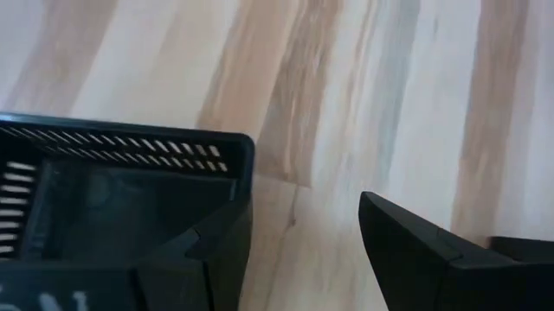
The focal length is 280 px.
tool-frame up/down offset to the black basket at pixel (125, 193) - Down: 0.030 m.
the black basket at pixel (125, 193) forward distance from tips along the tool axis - 0.064 m.
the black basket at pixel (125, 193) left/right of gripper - Left.
